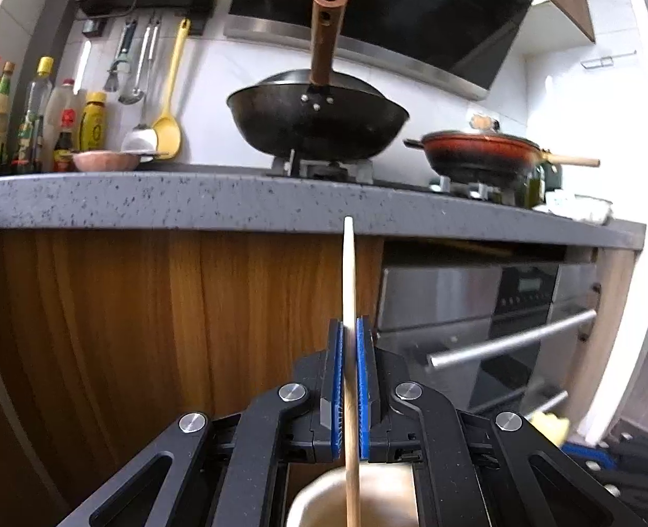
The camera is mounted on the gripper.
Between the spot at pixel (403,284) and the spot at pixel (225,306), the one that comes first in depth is the spot at pixel (225,306).
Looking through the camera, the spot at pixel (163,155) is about 69 cm away.
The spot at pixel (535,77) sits 102 cm from the camera.
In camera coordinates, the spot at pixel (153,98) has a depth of 66 cm.
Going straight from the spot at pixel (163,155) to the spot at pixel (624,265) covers 136 cm.
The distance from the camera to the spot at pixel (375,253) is 34 cm.
